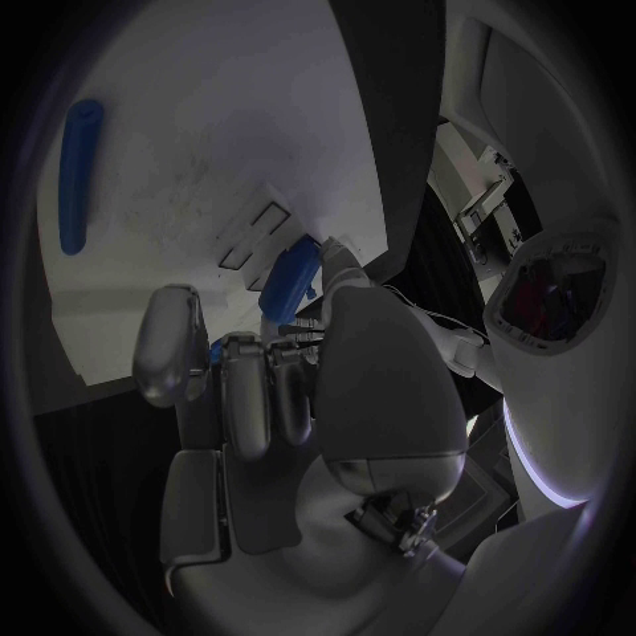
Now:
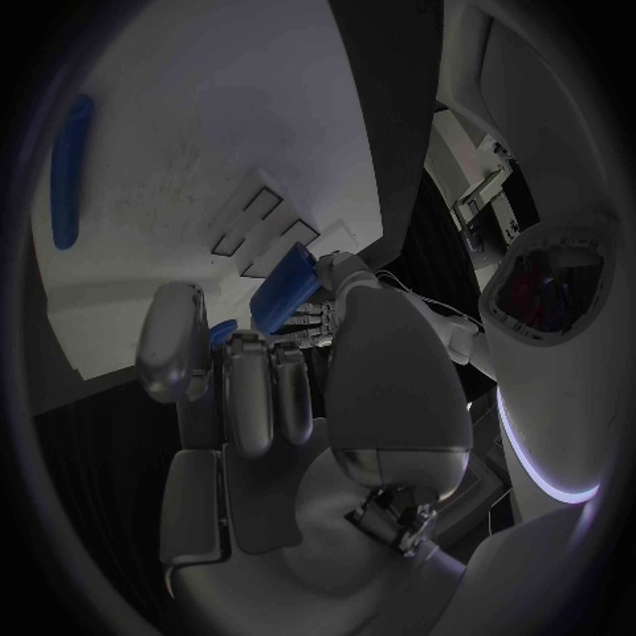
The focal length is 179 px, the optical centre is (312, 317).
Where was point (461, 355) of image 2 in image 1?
[467, 368]
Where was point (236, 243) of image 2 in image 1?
[243, 257]
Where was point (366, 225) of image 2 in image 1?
[371, 240]
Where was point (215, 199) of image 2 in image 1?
[223, 213]
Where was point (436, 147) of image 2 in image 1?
[438, 161]
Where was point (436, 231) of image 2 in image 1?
[440, 244]
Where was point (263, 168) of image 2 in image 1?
[270, 184]
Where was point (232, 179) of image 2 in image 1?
[240, 194]
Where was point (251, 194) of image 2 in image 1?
[258, 208]
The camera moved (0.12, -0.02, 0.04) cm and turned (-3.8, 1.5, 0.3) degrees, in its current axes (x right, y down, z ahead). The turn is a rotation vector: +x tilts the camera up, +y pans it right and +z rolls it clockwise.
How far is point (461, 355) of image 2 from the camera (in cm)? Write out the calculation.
In image 1: (467, 368)
Lens distortion: too large to triangulate
Depth ≈ 43.6 cm
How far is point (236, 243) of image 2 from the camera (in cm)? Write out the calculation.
In image 1: (243, 257)
Lens distortion: too large to triangulate
Depth ≈ 12.0 cm
